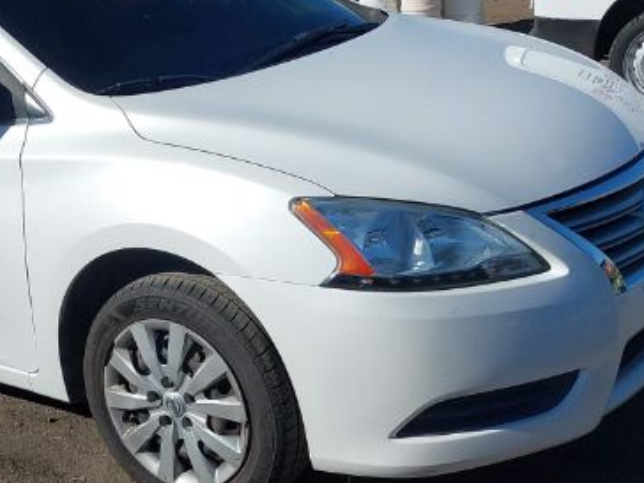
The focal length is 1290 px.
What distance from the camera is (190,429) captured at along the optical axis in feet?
11.7

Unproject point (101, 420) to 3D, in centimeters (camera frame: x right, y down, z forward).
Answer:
(-65, 53, 376)

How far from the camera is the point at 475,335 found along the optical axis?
323 cm

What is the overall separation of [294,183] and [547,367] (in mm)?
784

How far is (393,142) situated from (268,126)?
0.34m

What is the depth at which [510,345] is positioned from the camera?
10.7ft

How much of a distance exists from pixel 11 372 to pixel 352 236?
1312 millimetres

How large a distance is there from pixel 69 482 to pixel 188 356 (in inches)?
28.0

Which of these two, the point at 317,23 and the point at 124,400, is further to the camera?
the point at 317,23

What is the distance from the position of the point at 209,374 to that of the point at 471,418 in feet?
2.29

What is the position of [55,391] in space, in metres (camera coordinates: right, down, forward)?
(-0.81, 0.46, 3.88)

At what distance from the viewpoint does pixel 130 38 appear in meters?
4.06

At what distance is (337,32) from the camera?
177 inches

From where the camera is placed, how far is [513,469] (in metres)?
3.86

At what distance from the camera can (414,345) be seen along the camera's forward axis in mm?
3216

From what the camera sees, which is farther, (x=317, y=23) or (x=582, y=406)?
(x=317, y=23)

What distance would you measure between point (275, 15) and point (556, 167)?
138 cm

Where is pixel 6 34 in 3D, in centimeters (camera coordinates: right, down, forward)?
(-96, -63, 385)

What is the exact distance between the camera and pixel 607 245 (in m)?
3.52

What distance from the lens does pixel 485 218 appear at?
331 cm

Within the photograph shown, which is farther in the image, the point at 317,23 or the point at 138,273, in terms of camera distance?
the point at 317,23
